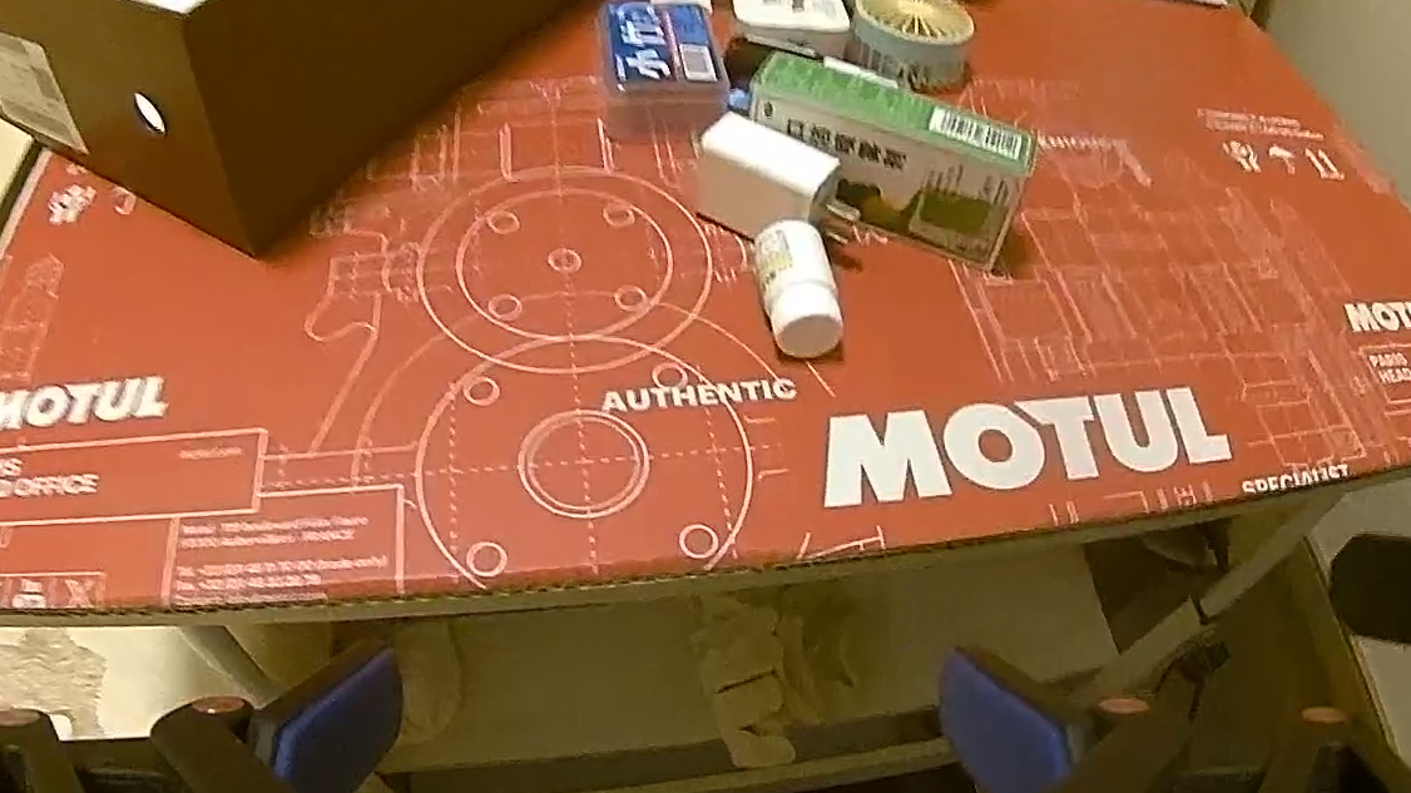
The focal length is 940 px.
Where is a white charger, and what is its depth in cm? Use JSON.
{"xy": [766, 169], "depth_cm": 34.3}
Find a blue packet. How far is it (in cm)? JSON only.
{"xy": [658, 50], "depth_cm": 40.0}
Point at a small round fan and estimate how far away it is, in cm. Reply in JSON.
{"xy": [909, 33], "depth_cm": 42.4}
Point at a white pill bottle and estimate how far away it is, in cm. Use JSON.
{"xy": [797, 285], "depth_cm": 32.7}
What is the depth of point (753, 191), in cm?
35.2
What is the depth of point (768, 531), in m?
0.297
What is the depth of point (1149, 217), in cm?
40.6
